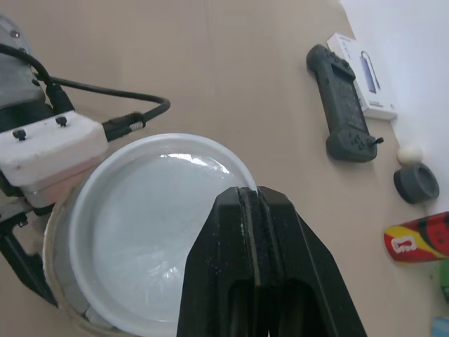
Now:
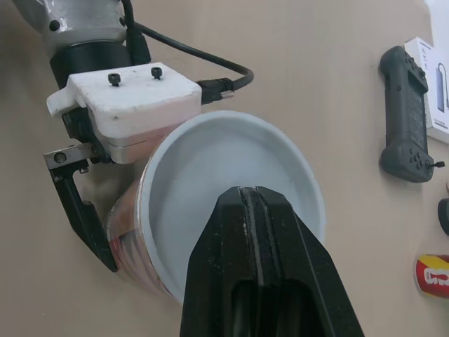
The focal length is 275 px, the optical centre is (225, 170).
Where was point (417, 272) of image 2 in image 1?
[386, 244]
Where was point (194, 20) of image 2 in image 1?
[118, 64]
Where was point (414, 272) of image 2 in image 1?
[384, 244]
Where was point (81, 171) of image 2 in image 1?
[20, 225]
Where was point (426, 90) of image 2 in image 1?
[354, 77]
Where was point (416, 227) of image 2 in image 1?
[376, 202]
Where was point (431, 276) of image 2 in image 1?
[398, 245]
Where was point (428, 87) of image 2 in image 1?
[355, 74]
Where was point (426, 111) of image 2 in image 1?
[359, 96]
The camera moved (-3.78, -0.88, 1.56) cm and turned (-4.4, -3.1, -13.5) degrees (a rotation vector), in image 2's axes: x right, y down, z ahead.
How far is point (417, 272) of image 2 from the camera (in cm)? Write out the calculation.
Match in image 1: (386, 244)
Lens distortion: small
Without the rotation = (386, 244) rotated by (4.4, 3.1, 13.5) degrees = (383, 261)
Disparity in x = 383 - 417 = -34 px
Pixels from centre = 383 - 225 = 158 px
Depth = (focal length · move right - pixels from centre · move ahead) / disparity = (275 · (-3.78) - 158 · 1.56) / (-34) = (-1039.5 - 246.48) / (-34) = -1285.98 / (-34) = 37.8 cm
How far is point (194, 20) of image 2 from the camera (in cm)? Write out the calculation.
Match in image 1: (118, 64)
Lens distortion: small
Without the rotation = (118, 64) rotated by (4.4, 3.1, 13.5) degrees = (162, 20)
Disparity in x = 162 - 194 = -32 px
Pixels from centre = 162 - 225 = -63 px
Depth = (focal length · move right - pixels from centre · move ahead) / disparity = (275 · (-3.78) - (-63) · 1.56) / (-32) = (-1039.5 - (-98.28)) / (-32) = -941.22 / (-32) = 29.4 cm
